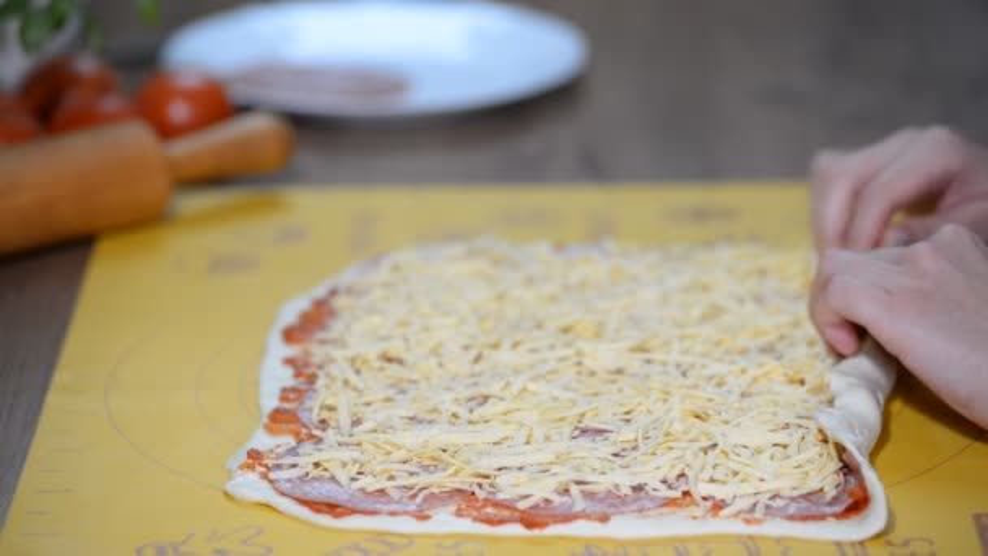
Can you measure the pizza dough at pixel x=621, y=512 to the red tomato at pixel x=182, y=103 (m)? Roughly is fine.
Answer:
0.56 metres or so.
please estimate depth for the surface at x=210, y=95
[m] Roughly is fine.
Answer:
The depth is 1.29 metres.
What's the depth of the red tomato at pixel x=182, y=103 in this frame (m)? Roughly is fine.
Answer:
It's about 1.28 metres away.
